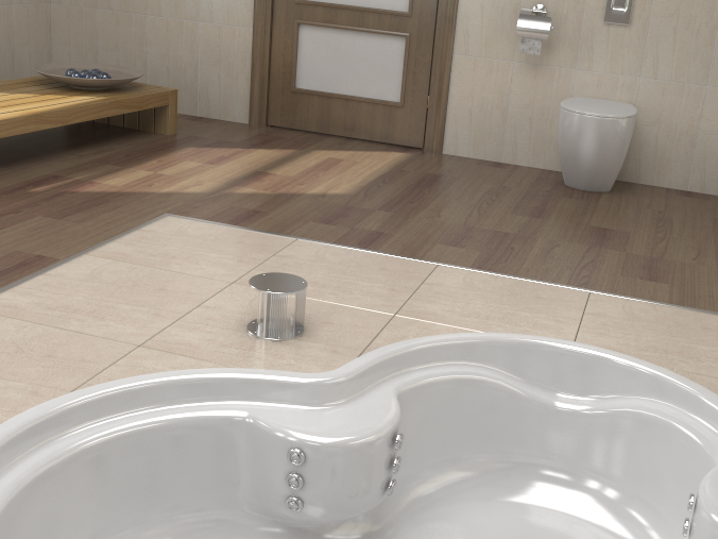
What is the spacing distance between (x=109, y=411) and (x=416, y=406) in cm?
75

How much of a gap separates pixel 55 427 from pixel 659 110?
3280 mm

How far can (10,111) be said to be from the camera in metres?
3.79

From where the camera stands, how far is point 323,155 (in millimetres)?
4480

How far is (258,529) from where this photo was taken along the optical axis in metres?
2.23

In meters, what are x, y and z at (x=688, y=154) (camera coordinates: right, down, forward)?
(1.56, -0.54, 4.35)

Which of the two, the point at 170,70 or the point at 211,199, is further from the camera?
the point at 170,70

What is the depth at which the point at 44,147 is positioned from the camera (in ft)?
13.7

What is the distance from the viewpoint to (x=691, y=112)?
169 inches

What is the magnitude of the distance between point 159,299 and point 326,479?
0.81 m

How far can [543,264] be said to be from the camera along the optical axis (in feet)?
10.4

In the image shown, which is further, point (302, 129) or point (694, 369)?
point (302, 129)

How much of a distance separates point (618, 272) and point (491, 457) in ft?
3.10

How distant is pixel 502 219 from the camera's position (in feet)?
12.0

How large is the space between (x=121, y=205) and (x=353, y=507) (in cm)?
172

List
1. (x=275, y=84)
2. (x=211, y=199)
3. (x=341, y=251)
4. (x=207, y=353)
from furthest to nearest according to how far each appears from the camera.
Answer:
(x=275, y=84), (x=211, y=199), (x=341, y=251), (x=207, y=353)

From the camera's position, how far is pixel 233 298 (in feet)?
8.79

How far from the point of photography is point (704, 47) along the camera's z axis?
4185 millimetres

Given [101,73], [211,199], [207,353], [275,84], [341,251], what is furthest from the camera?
[275,84]

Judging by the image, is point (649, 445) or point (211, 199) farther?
point (211, 199)

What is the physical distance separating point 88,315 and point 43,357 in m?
0.27

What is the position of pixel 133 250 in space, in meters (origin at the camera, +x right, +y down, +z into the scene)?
(-0.70, -0.06, 3.00)

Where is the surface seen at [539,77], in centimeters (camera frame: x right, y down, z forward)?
(87, -93, 447)
